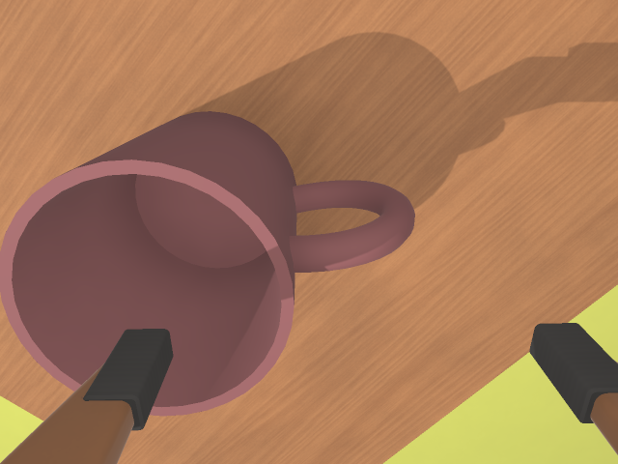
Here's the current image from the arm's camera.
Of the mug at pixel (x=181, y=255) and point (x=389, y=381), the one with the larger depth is point (x=389, y=381).
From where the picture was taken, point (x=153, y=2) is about 15.7 cm away.
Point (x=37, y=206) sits 9.5 cm from the camera.
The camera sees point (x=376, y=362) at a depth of 21.6 cm.
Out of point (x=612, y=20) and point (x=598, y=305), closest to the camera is point (x=612, y=20).
